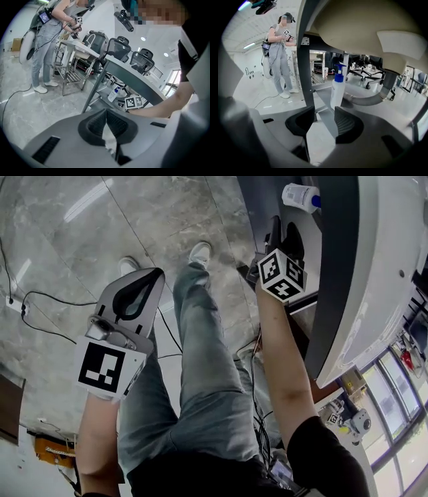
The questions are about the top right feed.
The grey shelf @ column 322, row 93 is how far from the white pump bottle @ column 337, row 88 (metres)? It comes to 0.165 metres.
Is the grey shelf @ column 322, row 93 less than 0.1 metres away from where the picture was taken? no
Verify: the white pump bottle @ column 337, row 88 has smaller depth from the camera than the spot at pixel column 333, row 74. yes
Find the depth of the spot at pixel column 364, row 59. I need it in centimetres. Somewhere near 72.4 centimetres.
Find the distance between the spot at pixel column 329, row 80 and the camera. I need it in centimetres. 82.7 centimetres from the camera.
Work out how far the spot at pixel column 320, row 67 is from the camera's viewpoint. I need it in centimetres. About 123.6 centimetres from the camera.
